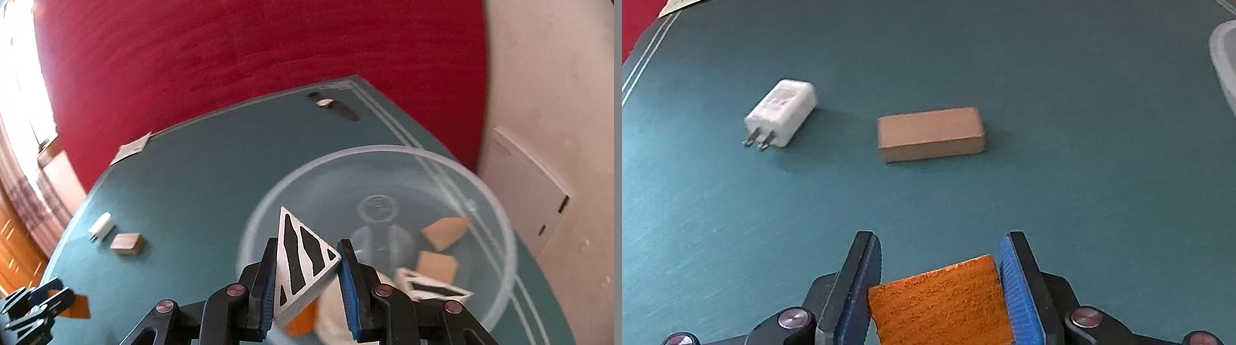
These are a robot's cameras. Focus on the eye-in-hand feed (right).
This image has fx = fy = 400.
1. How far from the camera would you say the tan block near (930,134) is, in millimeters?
Somewhere near 228 millimeters.
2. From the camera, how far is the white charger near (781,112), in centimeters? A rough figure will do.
The camera is 23 centimeters from the white charger near (781,112).
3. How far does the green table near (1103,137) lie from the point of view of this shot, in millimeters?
It's roughly 239 millimeters from the lens.
